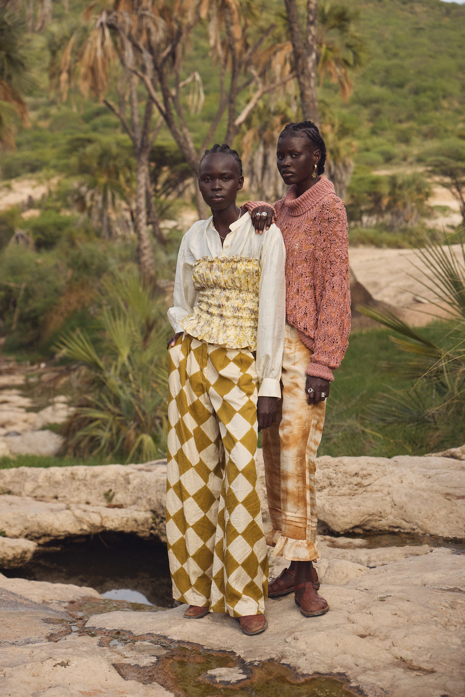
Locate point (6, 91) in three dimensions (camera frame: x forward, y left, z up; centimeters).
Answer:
(1336, 478, 545)

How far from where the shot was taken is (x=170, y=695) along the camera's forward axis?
215 centimetres

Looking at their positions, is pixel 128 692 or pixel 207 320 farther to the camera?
pixel 207 320

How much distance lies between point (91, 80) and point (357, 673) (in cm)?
1154

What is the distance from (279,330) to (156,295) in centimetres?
804

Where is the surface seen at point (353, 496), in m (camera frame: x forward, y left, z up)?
(4.03, -0.77, -0.95)

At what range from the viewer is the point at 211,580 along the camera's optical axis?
2840mm

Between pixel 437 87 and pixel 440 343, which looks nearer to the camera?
pixel 440 343

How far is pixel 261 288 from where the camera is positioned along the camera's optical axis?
264 centimetres

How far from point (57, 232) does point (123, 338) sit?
20.6m

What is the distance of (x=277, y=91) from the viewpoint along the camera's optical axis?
45.8ft

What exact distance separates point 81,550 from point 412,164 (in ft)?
106

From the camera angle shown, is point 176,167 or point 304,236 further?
point 176,167

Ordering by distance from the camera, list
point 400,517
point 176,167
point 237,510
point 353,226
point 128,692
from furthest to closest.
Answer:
1. point 353,226
2. point 176,167
3. point 400,517
4. point 237,510
5. point 128,692

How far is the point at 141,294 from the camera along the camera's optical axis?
7.23m

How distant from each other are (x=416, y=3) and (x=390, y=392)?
211 feet

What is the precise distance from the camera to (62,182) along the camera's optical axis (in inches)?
1363

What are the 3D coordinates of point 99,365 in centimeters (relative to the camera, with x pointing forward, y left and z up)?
(721, 152, -19)

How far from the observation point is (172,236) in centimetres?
1953

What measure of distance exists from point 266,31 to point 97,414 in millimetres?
10268

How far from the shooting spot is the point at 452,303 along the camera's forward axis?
4.48 metres

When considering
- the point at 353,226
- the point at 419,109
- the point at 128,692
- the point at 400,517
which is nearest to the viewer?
the point at 128,692

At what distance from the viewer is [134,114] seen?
15.2m
